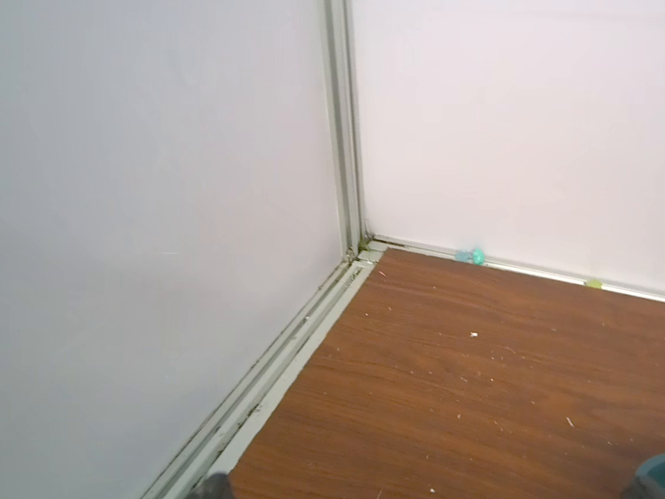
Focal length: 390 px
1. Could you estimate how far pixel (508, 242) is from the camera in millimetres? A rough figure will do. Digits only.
488
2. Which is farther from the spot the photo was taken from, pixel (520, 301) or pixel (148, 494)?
pixel (520, 301)
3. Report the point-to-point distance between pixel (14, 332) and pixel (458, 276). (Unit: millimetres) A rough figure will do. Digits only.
394
